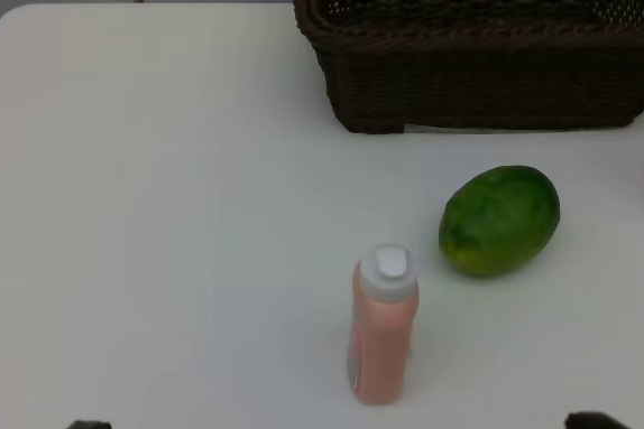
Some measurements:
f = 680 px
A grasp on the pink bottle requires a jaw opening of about 0.032 metres.
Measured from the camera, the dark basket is 0.473 metres away.
